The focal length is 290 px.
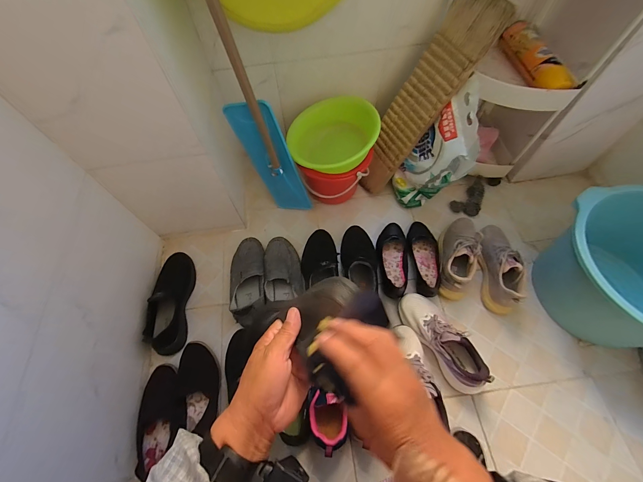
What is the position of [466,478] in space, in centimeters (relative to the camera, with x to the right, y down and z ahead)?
(12.0, 19.6, 24.0)

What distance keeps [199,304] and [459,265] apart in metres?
0.721

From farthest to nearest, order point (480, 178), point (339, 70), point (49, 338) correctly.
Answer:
point (480, 178) > point (339, 70) > point (49, 338)

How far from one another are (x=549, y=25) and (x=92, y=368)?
1276 mm

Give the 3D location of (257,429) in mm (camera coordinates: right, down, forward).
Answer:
(-62, 182, 277)

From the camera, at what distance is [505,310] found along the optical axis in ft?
2.494

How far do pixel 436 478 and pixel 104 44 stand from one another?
65.8 cm

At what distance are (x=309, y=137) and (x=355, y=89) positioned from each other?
213mm

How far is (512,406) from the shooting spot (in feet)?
2.223

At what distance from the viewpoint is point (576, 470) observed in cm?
62.3

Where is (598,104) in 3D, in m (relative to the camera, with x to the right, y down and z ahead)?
(0.684, -0.338, 0.731)

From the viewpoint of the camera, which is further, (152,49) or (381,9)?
(381,9)

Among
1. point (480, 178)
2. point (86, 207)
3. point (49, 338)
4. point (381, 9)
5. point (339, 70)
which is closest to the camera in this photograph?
point (49, 338)

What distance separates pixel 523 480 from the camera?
0.255 meters

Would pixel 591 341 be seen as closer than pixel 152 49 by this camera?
No

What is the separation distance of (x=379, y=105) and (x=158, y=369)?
0.960 metres

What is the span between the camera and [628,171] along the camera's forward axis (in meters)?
0.905

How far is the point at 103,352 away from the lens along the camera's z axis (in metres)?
0.584

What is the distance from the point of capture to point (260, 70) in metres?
0.760

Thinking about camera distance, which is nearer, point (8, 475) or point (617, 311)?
point (8, 475)

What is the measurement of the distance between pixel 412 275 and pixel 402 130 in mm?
406

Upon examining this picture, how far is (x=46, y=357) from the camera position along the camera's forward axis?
0.469 metres

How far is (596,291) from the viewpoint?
637 millimetres
